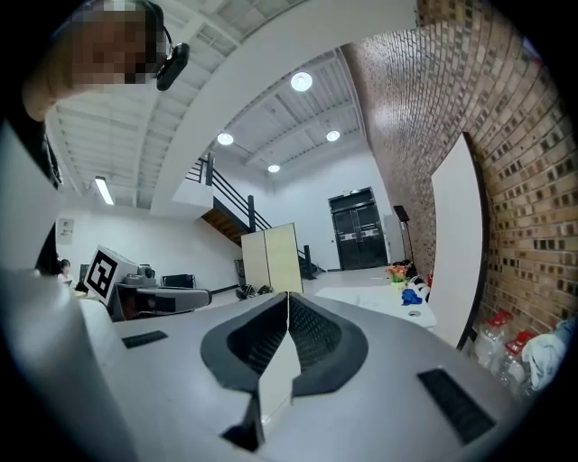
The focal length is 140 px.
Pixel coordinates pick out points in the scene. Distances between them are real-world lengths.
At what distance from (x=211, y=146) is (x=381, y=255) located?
8179 millimetres

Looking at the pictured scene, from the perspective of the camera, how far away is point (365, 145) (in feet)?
16.932

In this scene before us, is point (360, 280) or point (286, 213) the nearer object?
point (360, 280)

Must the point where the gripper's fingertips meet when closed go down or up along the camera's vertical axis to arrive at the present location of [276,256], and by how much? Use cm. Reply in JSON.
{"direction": "down", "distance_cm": 68.2}

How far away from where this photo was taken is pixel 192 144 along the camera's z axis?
1.296m

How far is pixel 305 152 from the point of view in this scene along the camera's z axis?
659.1 centimetres

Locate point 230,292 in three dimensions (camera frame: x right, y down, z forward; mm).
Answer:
(-1938, 2180, 4034)

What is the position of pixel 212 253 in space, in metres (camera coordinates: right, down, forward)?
(-2.629, 0.897, 4.258)

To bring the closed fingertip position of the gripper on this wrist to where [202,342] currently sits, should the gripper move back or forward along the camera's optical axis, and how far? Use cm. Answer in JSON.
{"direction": "back", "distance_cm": 6.5}

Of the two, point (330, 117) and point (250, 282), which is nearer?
point (250, 282)

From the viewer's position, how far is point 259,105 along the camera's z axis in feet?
11.285

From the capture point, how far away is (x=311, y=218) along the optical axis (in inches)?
248.10

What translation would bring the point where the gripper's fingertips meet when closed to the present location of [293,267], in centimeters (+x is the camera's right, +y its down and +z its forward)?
(9.1, 88.4, 295.0)

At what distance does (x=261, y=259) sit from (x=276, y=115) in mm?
5046

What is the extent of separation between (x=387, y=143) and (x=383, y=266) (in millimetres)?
4285

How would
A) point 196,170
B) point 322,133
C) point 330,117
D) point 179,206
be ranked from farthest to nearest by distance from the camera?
1. point 322,133
2. point 330,117
3. point 196,170
4. point 179,206

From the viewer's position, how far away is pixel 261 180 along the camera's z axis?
274.02 inches

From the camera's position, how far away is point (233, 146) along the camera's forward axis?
525.2cm

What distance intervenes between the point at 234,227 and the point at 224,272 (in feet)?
5.469

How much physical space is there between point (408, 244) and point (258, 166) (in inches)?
290.75

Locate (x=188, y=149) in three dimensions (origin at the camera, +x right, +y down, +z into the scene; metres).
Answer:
(-1.272, -0.979, 1.339)

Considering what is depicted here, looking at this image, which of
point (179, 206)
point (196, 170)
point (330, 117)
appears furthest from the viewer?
point (330, 117)

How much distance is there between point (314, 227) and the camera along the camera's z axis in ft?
20.248

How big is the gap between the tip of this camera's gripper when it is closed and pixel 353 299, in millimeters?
995

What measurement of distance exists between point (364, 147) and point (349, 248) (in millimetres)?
4599

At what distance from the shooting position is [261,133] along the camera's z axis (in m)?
4.947

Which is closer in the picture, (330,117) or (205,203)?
(205,203)
